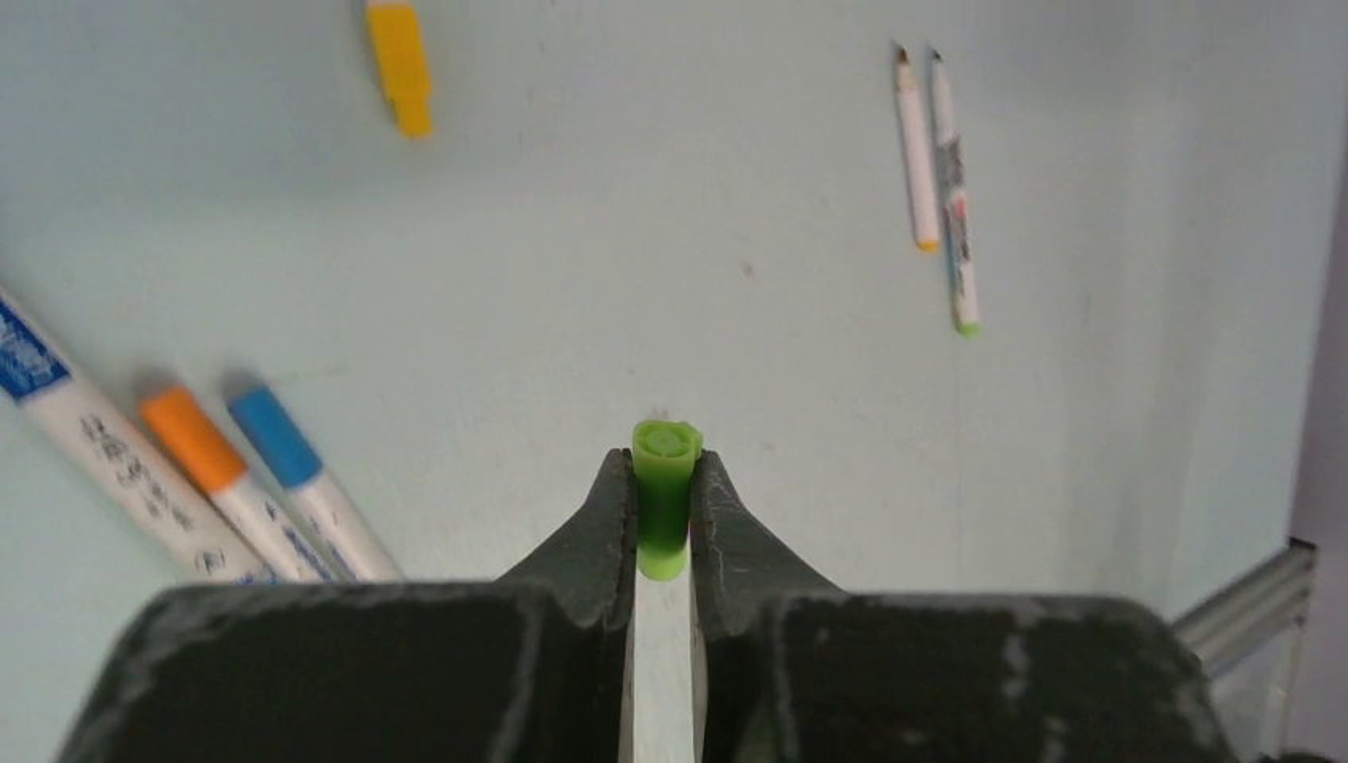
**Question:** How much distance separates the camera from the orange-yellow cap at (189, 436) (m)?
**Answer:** about 0.186 meters

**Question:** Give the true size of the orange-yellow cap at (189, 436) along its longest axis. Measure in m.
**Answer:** about 0.030 meters

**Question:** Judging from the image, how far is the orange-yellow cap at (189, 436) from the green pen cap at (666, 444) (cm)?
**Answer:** about 14.4 centimeters

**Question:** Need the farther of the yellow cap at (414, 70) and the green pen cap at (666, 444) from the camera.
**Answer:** the yellow cap

